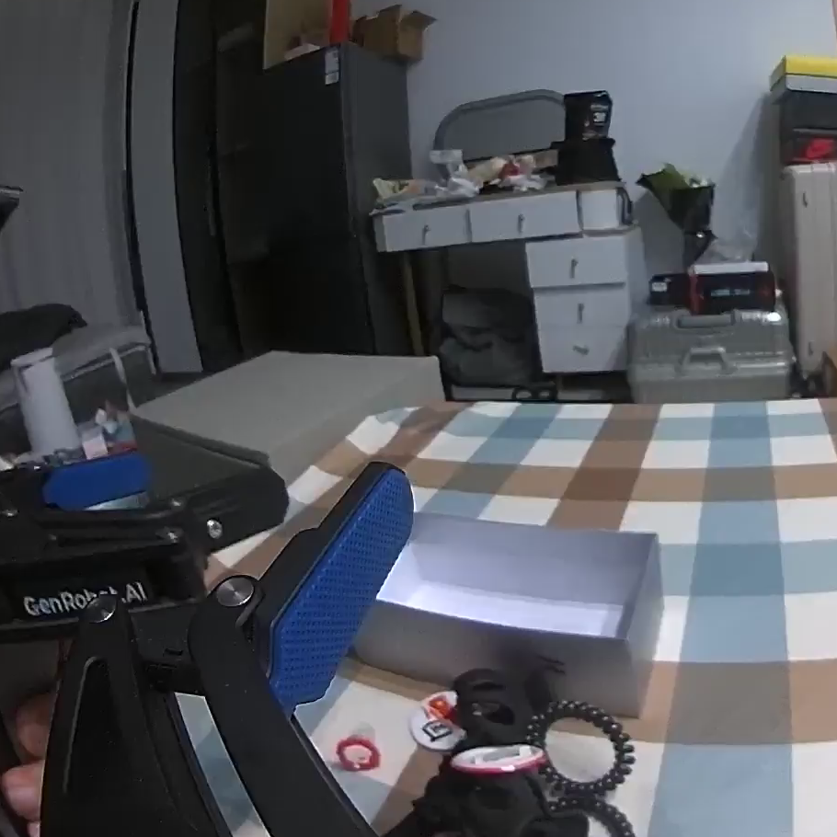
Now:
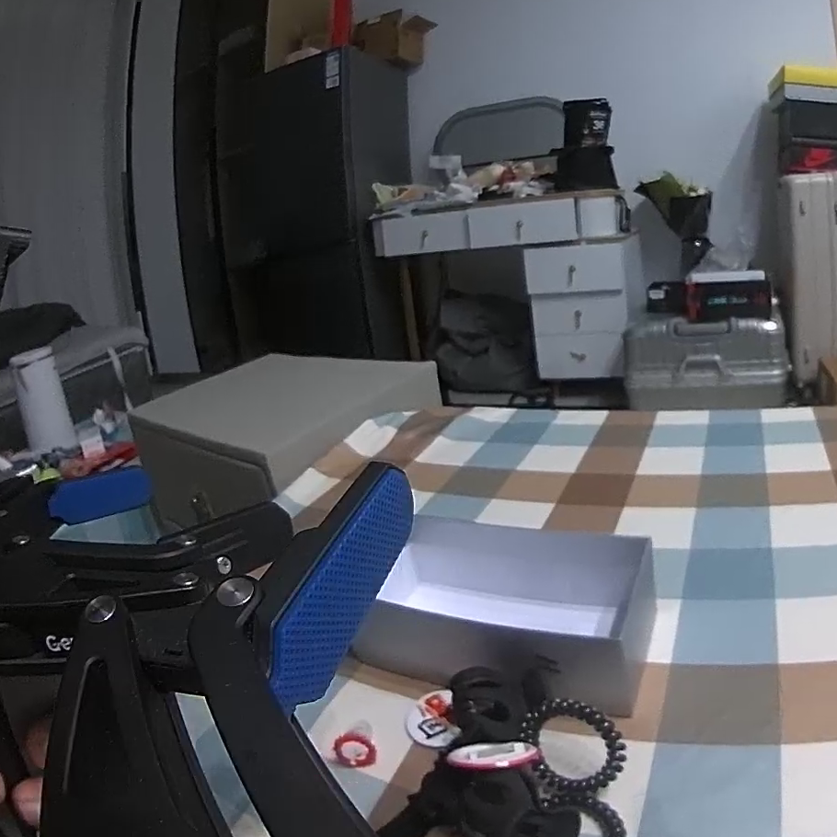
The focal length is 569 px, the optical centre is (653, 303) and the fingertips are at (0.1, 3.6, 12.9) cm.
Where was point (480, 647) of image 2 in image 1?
[484, 648]
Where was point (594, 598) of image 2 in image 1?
[600, 596]
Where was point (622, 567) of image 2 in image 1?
[628, 564]
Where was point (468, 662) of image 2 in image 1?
[472, 663]
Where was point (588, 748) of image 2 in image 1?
[596, 750]
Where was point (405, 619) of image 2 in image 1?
[407, 619]
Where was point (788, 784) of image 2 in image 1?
[799, 784]
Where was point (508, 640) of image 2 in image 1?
[512, 640]
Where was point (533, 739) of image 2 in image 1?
[540, 742]
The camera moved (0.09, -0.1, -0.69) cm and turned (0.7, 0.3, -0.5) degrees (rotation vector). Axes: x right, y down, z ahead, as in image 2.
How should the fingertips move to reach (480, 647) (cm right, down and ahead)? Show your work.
In image 1: (484, 648)
Lens distortion: too large to triangulate
Depth: about 24.9 cm
Right of the camera: about -9.1 cm
Down from the camera: about 18.1 cm
From the fingertips = (right, down, depth) - fingertips = (-9.1, 18.1, 24.9) - (0.1, 3.6, 12.9) = (-9.2, 14.5, 12.0) cm
Is that point where the fingertips would close? no
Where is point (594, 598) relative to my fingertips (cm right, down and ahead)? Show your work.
In image 1: (600, 596)
Lens distortion: too large to triangulate
Depth: about 33.8 cm
Right of the camera: about -3.9 cm
Down from the camera: about 19.5 cm
From the fingertips = (right, down, depth) - fingertips = (-3.9, 19.5, 33.8) - (0.1, 3.6, 12.9) = (-4.0, 15.9, 20.9) cm
Is that point where the fingertips would close? no
